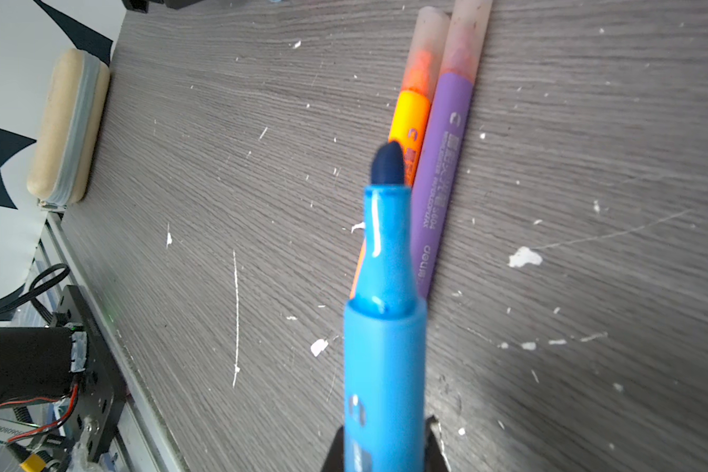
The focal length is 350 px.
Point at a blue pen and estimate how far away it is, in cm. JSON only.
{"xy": [385, 311], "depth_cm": 5.5}
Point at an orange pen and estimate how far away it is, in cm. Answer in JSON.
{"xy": [431, 23], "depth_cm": 15.4}
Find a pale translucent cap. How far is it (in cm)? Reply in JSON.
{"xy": [473, 2], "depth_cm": 14.4}
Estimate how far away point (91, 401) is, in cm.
29.8
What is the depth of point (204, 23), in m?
0.318
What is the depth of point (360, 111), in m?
0.186
